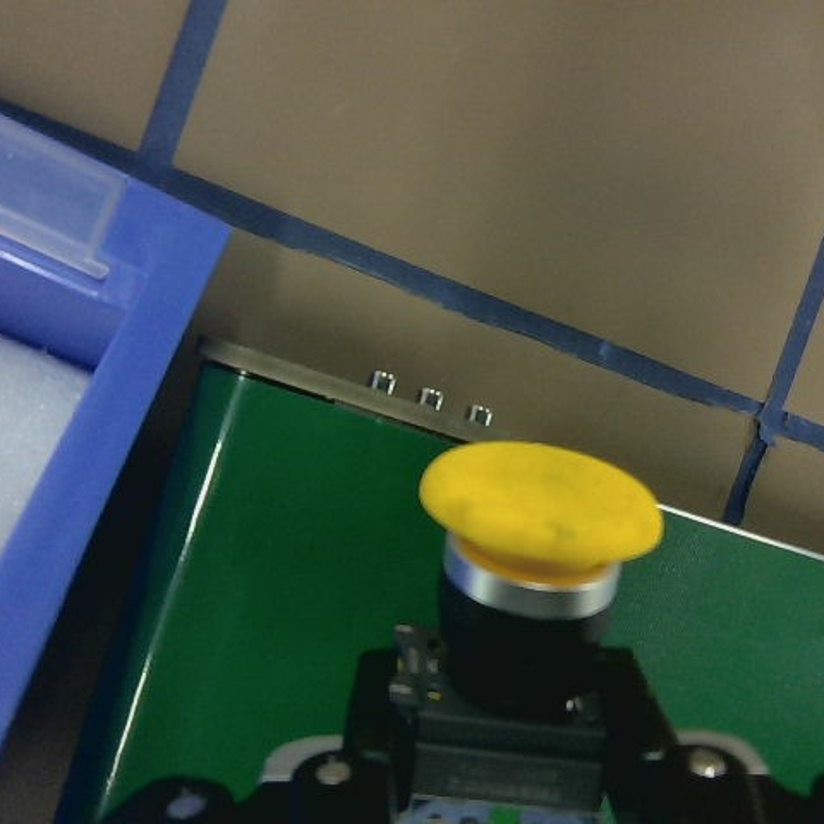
1. Looking at the yellow button, how wide is it? Use cm. A rough figure will do. Don't use digits.
four centimetres
2. I'd like the distance from the camera to the yellow button. Use cm. A rough figure will do. Don't use digits.
fourteen centimetres
